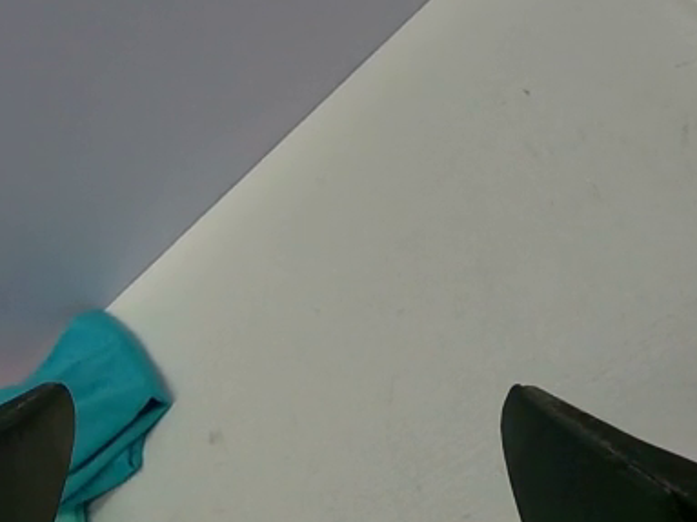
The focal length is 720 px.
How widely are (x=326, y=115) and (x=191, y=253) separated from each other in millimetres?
199

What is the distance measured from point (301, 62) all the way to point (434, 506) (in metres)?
0.412

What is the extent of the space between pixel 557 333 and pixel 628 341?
41 mm

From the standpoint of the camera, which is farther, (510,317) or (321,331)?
(321,331)

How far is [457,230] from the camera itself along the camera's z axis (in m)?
0.510

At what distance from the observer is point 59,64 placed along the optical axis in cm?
59.4

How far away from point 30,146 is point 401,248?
1.182 ft

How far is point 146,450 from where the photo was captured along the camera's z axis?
2.112ft

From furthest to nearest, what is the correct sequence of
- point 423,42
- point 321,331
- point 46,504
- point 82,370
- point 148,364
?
point 82,370
point 148,364
point 423,42
point 321,331
point 46,504

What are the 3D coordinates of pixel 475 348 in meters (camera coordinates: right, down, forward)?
(0.079, 0.056, 0.458)

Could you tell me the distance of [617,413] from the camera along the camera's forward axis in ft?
1.261

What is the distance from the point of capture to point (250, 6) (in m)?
0.607

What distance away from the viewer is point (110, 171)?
2.256 feet

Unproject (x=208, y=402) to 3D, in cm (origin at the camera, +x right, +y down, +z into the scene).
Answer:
(-12.3, 12.4, 61.4)

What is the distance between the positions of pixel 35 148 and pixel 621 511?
2.147 feet

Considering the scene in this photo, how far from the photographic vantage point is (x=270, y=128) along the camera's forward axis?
2.310ft

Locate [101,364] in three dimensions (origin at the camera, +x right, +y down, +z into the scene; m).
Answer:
(-0.258, 0.108, 0.723)

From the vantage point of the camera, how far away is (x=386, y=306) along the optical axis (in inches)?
20.63

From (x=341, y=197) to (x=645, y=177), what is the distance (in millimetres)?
251

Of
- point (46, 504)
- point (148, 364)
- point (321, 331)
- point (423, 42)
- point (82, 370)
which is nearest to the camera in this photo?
point (46, 504)

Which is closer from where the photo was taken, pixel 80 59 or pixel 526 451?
pixel 526 451

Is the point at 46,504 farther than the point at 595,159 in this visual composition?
No

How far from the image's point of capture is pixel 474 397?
44.4 cm
